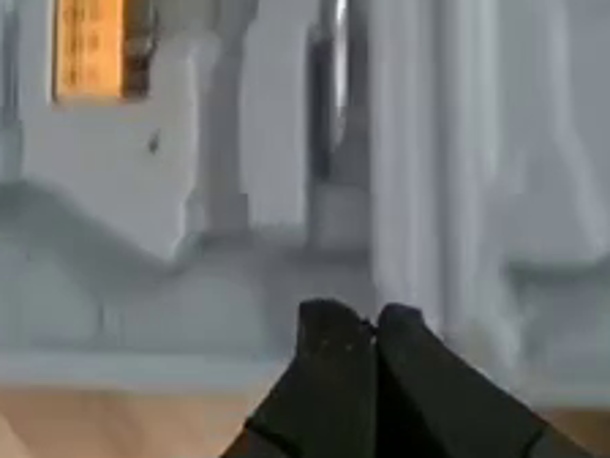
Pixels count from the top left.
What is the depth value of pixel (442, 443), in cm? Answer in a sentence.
The distance between the lens and pixel (442, 443) is 7.2 cm.

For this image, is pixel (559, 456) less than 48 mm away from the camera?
no

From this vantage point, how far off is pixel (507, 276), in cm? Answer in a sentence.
Pixel (507, 276) has a depth from the camera of 18.2 cm.

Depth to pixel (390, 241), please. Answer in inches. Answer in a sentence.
Pixel (390, 241) has a depth from the camera of 7.2 in.

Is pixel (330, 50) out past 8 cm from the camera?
yes

